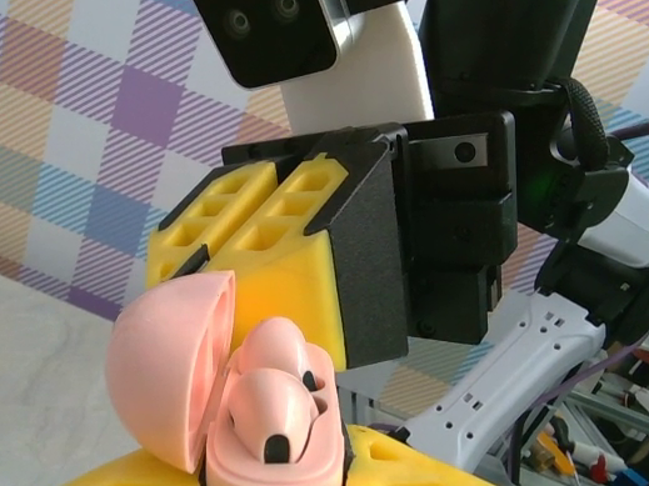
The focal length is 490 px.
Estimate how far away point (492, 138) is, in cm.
13.6
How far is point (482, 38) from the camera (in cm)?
18.4
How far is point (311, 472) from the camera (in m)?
0.063
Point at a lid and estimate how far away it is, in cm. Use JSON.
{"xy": [170, 336], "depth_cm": 6.9}
